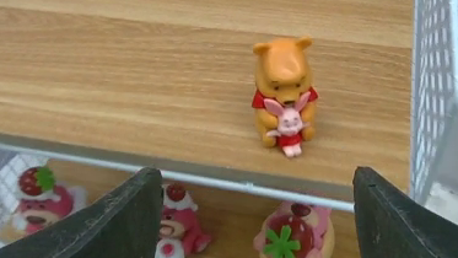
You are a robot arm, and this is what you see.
[request] How broad is the orange-yellow bear toy? A rough figure will do. Say it as you would aloud.
[reply] three centimetres
[request] How long is the orange-yellow bear toy at its longest point? A rough figure will do. Say it as you would aloud.
[reply] five centimetres
